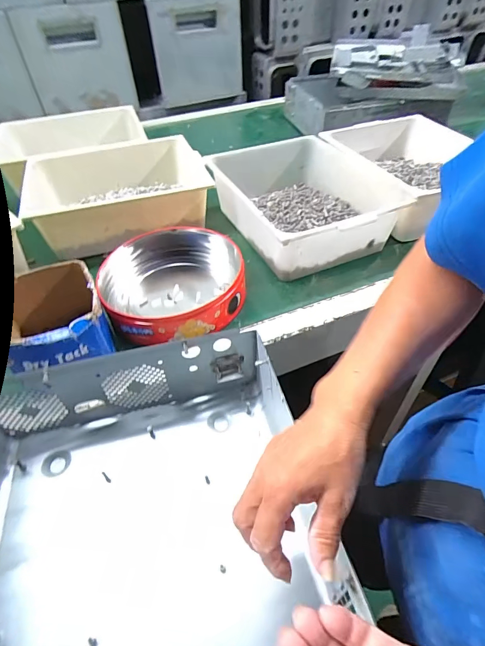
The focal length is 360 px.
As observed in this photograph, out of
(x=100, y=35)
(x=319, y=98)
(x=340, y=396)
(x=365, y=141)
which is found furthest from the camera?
(x=100, y=35)

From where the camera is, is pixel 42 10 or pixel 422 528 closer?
pixel 422 528

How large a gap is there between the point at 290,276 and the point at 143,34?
43.17 inches

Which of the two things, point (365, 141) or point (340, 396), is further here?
point (365, 141)

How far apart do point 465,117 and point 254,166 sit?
818 millimetres

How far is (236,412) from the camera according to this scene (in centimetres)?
47.2

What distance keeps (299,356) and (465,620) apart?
41.0 centimetres

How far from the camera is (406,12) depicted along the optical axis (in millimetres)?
1388

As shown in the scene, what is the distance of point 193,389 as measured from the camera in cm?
47.8

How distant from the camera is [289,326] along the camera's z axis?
0.57 meters

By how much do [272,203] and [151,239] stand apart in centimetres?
28.7

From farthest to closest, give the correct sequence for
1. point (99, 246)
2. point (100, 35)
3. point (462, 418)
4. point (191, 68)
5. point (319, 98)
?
1. point (191, 68)
2. point (100, 35)
3. point (319, 98)
4. point (99, 246)
5. point (462, 418)

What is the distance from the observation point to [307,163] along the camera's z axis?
848 millimetres

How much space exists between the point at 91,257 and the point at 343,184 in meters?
0.56

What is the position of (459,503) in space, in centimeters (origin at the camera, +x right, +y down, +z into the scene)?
(15.5, 12.9, 25.7)

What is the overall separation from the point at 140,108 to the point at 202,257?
0.97 m

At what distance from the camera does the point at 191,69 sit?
130.1cm

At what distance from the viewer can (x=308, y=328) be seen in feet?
1.86

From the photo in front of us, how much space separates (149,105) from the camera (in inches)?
53.03

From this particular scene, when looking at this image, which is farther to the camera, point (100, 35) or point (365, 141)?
point (100, 35)

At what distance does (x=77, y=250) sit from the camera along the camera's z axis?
721mm

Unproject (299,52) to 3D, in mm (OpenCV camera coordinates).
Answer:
(217, -1024, 1355)

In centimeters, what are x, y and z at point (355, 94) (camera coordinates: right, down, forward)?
(30.8, -62.3, 97.6)
